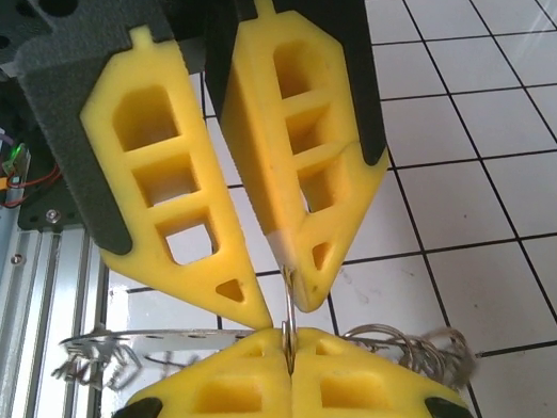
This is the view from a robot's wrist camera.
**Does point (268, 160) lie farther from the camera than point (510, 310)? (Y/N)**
N

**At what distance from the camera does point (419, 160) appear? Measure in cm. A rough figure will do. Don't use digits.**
Forty-six centimetres

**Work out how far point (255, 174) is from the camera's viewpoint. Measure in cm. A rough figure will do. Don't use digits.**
Ten centimetres

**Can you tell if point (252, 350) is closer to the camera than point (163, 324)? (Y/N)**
Y

